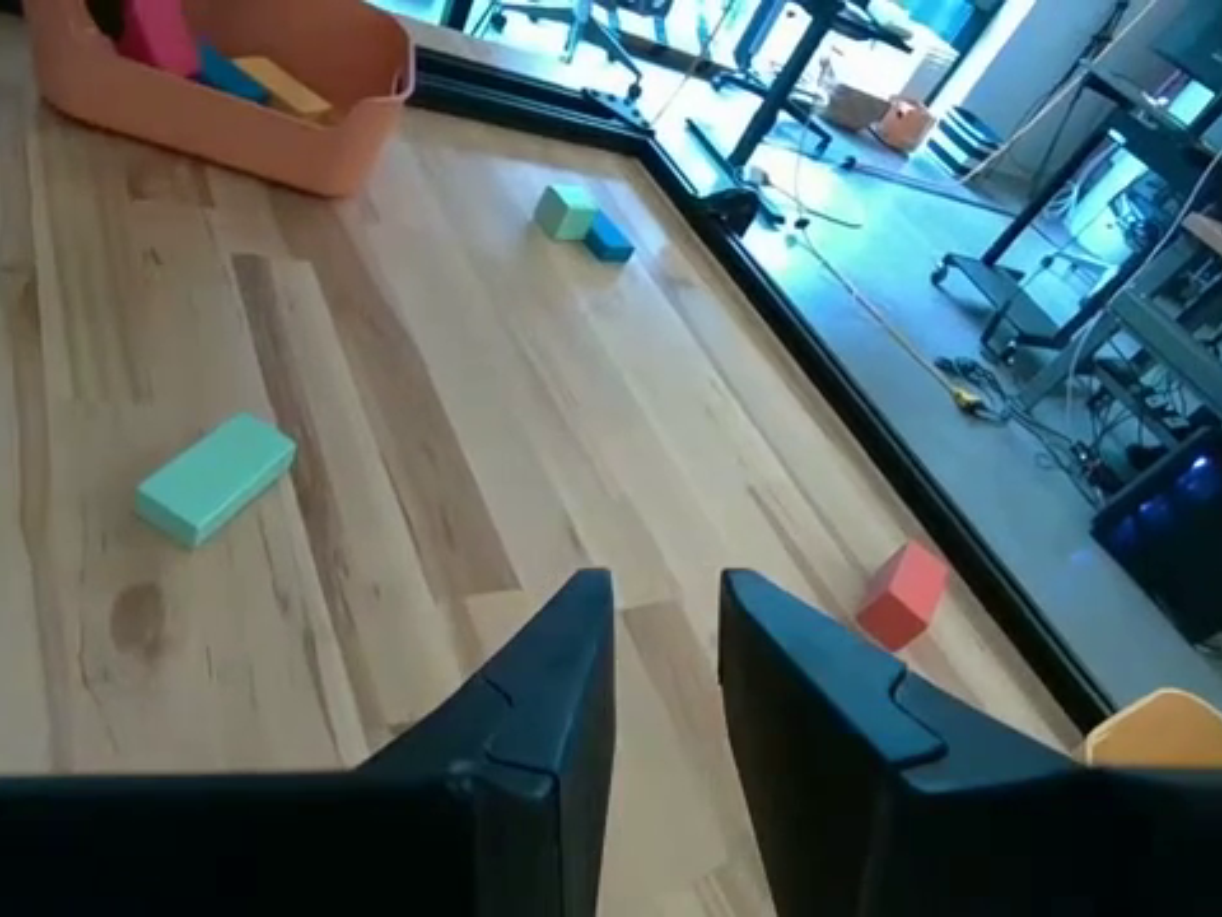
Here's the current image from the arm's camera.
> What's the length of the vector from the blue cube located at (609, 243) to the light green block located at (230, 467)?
approx 36.5 centimeters
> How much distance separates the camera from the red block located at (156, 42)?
About 44.6 centimeters.
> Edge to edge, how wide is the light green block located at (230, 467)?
The light green block located at (230, 467): about 3.2 centimeters.
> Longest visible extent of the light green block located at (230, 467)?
I make the light green block located at (230, 467) about 6.1 centimeters.
